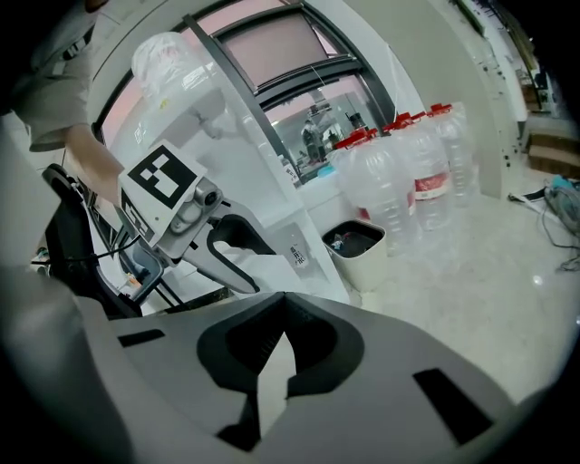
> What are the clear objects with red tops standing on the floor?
They are large clear plastic bottles with red caps.
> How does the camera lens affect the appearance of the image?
Wide-angle distortion with dark corners.
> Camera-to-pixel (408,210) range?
407 mm
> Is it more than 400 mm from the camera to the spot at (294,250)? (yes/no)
Yes
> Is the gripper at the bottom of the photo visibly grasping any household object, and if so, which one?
No household object is visibly grasped; only a pale, pointed piece is seen in the gripper's dark central opening.
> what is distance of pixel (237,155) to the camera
280 mm
